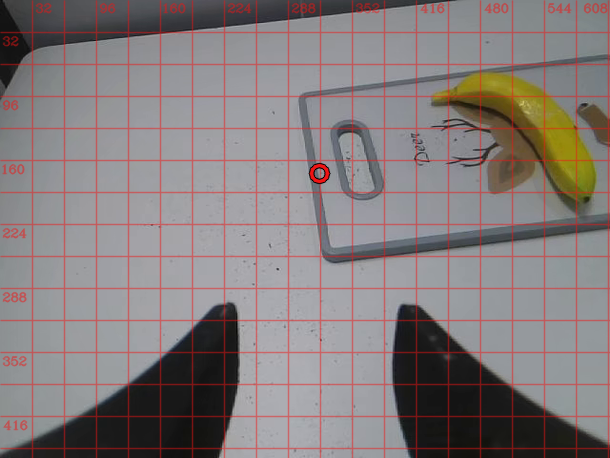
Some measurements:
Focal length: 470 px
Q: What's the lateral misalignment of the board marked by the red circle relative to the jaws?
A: Roughly 0.7 cm right.
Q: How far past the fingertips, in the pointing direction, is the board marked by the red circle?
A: About 34.7 cm along the axis.
